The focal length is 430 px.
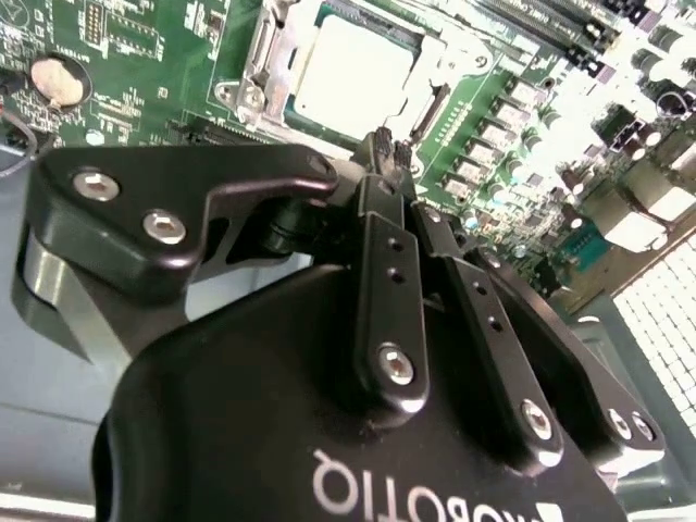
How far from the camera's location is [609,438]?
87 mm

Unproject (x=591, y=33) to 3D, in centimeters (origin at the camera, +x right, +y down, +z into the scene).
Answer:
(9.4, -8.7, 16.3)

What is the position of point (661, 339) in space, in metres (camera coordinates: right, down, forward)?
(0.141, 0.036, 0.189)

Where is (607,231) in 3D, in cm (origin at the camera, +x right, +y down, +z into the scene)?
(12.4, -1.3, 20.2)

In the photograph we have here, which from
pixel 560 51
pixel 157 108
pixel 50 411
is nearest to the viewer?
pixel 50 411

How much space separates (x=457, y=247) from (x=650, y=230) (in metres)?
0.130

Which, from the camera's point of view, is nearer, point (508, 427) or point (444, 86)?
point (508, 427)

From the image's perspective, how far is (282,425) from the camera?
61 mm

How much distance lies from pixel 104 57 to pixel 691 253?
0.267 meters

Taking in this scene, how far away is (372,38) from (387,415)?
14.7 centimetres

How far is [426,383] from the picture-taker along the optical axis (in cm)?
7.1

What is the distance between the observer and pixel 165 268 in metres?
0.072

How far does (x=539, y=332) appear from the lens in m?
0.111

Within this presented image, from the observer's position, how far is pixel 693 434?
0.545 feet

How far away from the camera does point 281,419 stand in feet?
0.202

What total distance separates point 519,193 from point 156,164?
185 millimetres

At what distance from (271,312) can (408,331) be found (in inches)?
0.98

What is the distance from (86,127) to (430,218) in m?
0.168

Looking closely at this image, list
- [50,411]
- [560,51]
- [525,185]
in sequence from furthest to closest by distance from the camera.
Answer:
[525,185]
[560,51]
[50,411]

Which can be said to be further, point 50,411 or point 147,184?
point 50,411

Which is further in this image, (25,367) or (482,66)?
(482,66)

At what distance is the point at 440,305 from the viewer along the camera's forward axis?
0.104 metres

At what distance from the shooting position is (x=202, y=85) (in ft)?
0.608
